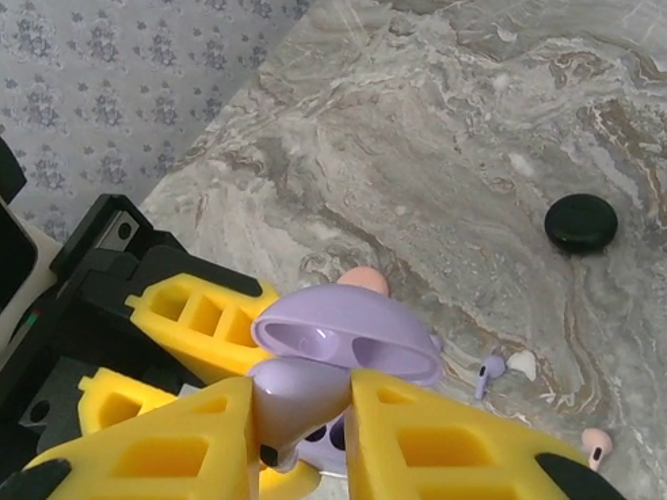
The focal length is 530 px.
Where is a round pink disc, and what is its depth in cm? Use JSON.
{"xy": [368, 274], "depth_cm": 45.8}
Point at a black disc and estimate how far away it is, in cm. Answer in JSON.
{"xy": [582, 222], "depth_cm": 39.0}
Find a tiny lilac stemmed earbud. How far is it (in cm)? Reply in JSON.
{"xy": [491, 369], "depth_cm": 37.2}
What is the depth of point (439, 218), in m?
0.477
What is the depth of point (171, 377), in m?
0.187
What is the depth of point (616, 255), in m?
0.384
